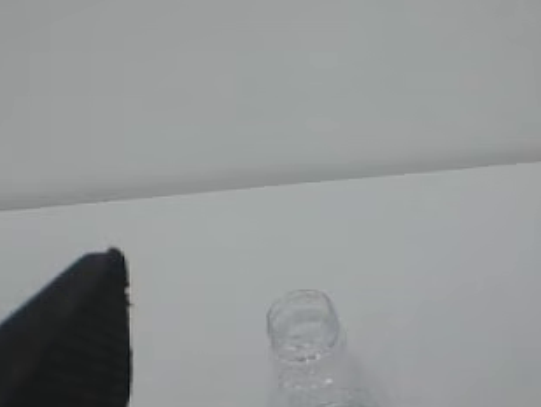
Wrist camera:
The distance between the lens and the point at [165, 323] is 61 cm.
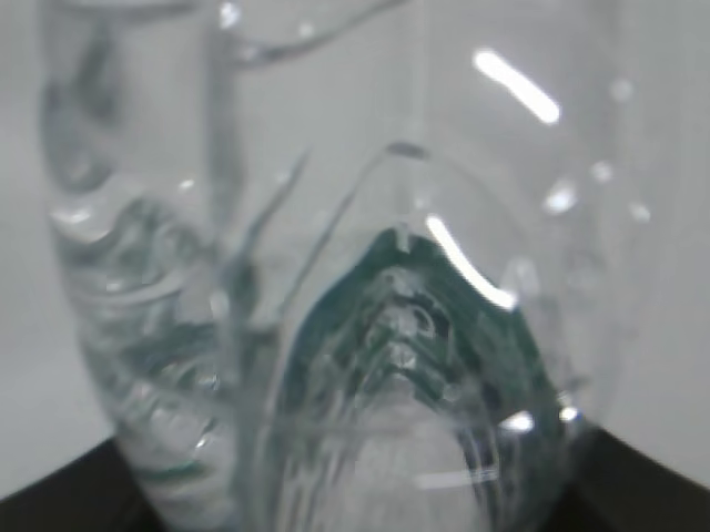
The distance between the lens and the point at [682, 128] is 35 cm.
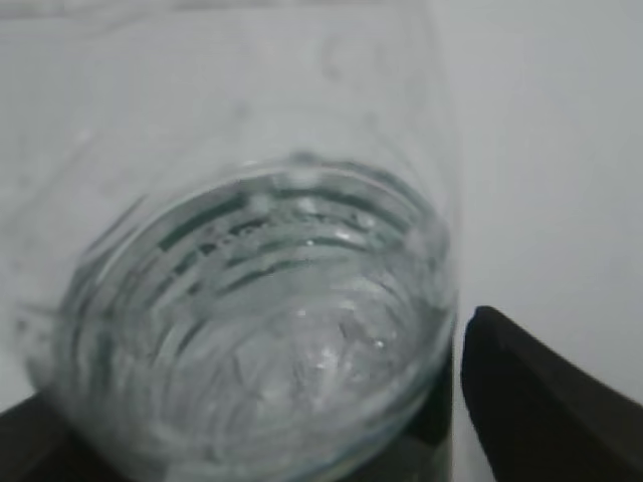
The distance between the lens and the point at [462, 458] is 14 cm.
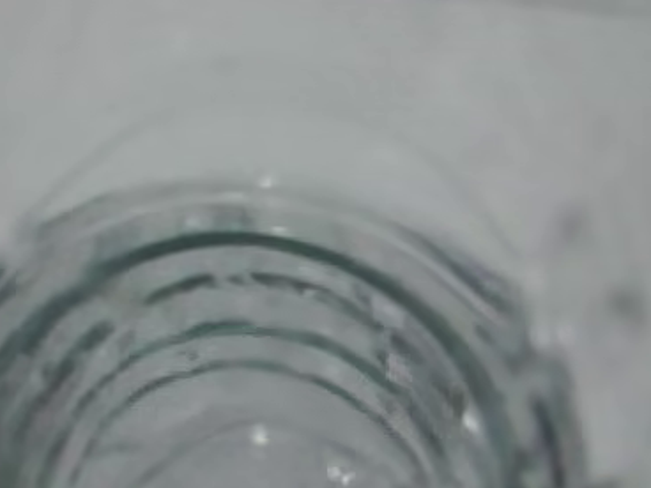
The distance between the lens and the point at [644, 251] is 31 cm.
